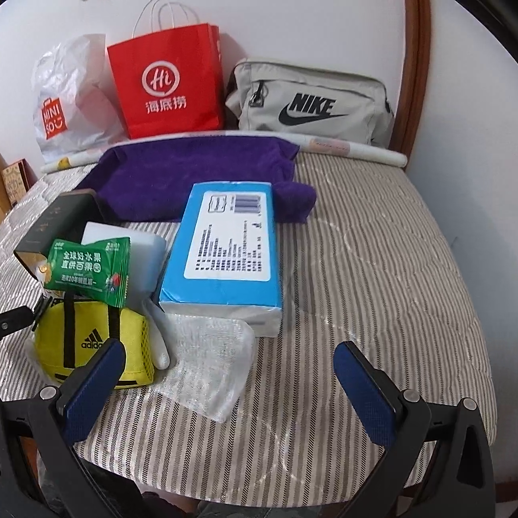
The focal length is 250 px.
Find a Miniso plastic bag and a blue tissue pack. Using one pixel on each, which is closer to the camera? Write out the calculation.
Miniso plastic bag: at (75, 117), depth ≈ 39.3 cm
Blue tissue pack: at (223, 270), depth ≈ 18.2 cm
Comparison: 18.2 < 39.3
Closer: blue tissue pack
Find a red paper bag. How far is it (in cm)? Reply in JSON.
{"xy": [168, 74], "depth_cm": 38.0}
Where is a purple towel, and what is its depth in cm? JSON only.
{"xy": [146, 180], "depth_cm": 38.3}
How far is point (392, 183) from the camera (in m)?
0.369
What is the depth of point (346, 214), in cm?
31.0
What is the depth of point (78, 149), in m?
0.460
